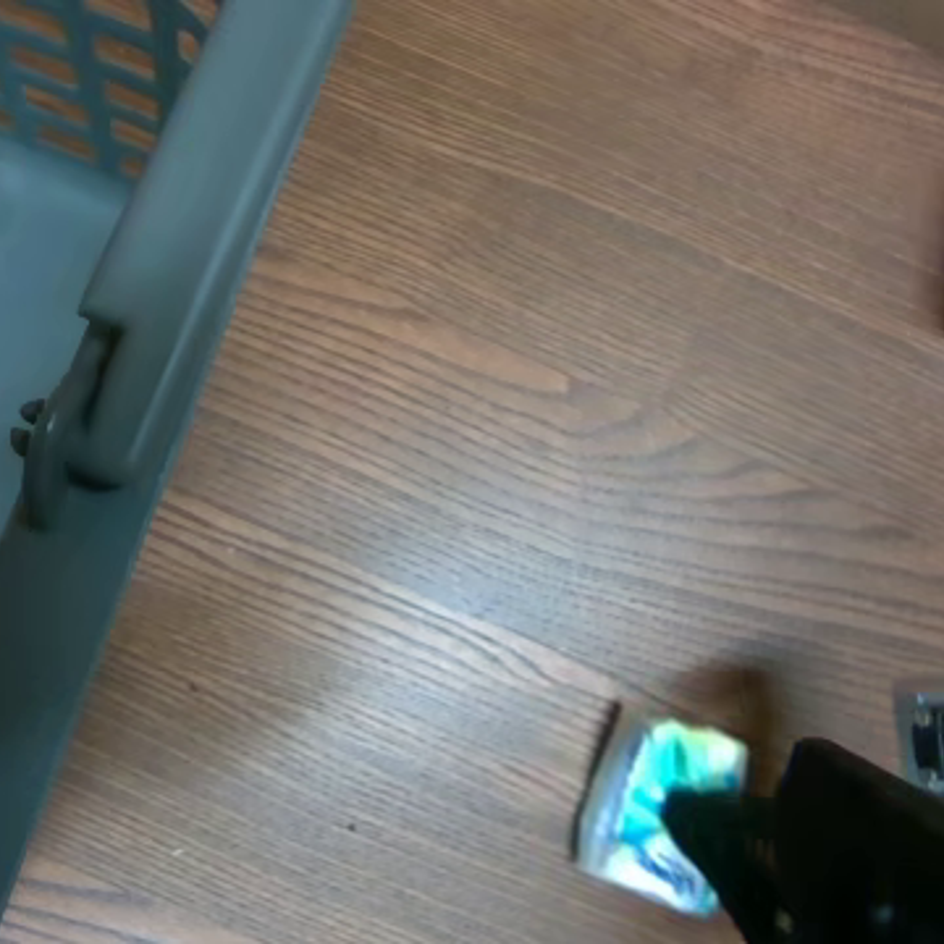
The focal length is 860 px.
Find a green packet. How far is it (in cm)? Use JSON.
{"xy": [662, 756], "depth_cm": 36.2}
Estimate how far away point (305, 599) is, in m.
0.38
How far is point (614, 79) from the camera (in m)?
0.43
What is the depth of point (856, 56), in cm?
45.0
